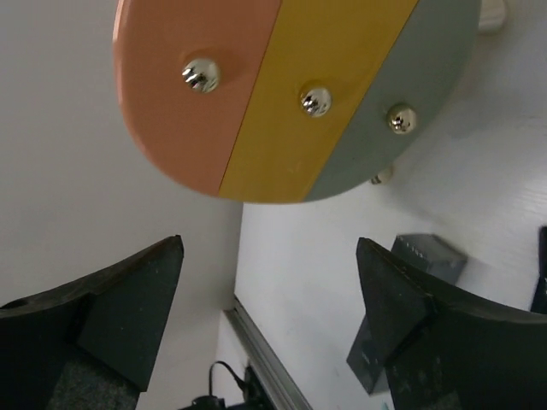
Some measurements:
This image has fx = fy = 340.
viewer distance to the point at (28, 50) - 577 millimeters
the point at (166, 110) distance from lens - 208 millimeters
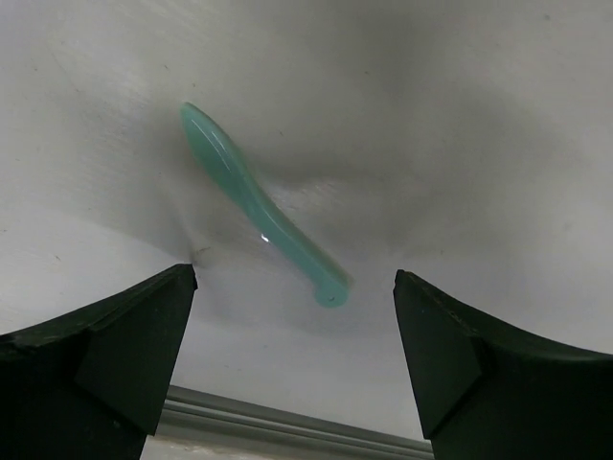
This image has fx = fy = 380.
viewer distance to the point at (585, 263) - 168 millimeters
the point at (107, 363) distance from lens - 88 millimeters
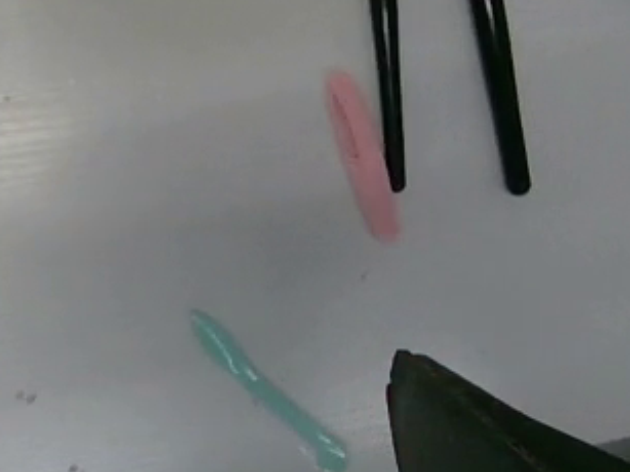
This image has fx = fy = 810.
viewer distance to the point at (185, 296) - 360 millimeters
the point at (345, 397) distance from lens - 387 millimeters
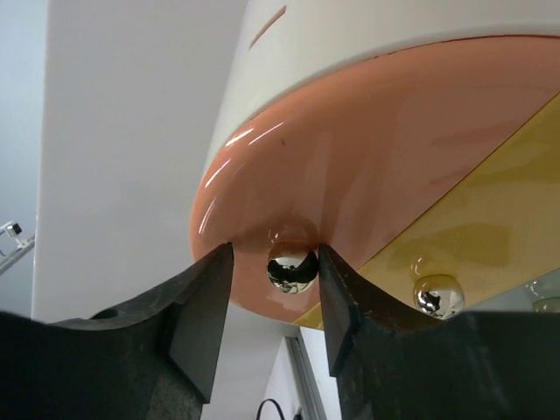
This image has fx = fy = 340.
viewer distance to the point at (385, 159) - 119 millimeters
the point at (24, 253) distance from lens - 1349 millimeters
